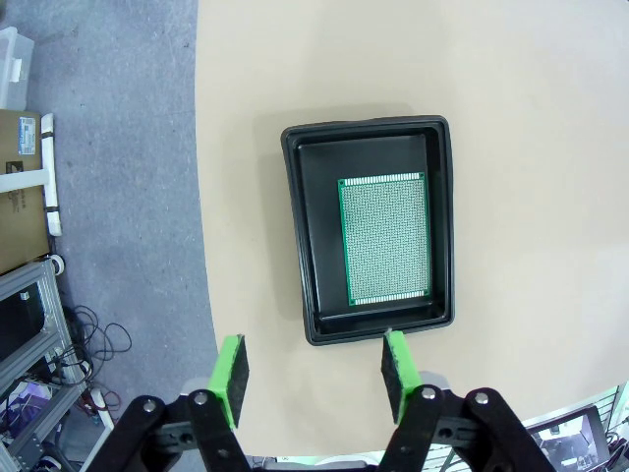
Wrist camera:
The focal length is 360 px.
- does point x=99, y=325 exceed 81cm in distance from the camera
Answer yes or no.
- yes
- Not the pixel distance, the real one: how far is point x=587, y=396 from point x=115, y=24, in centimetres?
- Straight line: 167.5cm.
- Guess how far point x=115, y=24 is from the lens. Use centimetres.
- That's 99.2cm.
